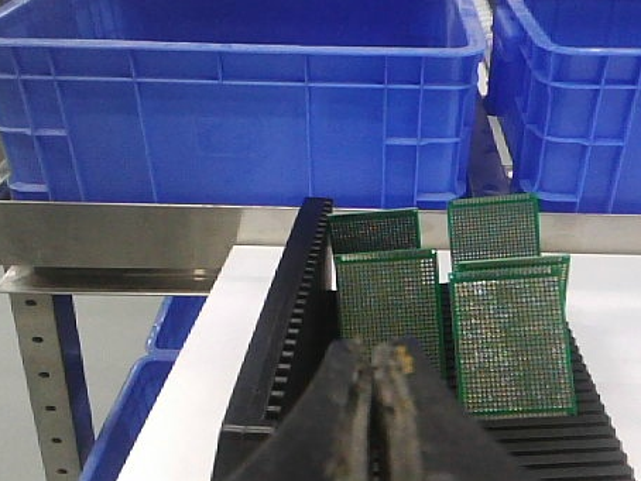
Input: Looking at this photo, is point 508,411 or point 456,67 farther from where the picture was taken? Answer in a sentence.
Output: Point 456,67 is the more distant one.
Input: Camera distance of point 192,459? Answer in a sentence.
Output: That's 38.0 cm.
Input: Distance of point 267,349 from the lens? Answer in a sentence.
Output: That's 31.2 cm.
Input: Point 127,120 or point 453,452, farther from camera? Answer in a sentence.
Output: I'd go with point 127,120.
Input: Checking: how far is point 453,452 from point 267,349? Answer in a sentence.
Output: It comes to 23.6 cm.
